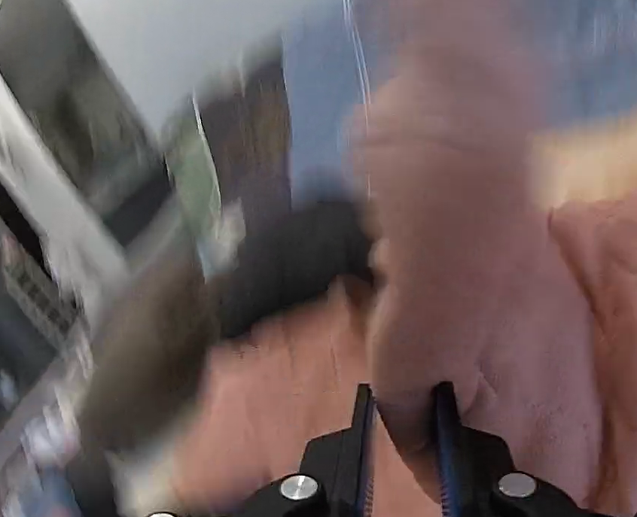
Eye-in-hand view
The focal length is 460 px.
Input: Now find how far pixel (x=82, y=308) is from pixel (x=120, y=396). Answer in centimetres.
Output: ~345.4 centimetres
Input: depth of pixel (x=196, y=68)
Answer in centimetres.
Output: ~153.1 centimetres
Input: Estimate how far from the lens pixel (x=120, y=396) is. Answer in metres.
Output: ~0.505 metres
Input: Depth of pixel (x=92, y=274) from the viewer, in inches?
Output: ~127.5 inches
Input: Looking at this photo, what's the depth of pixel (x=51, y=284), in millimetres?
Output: ~3466 millimetres
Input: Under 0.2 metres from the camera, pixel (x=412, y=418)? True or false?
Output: True
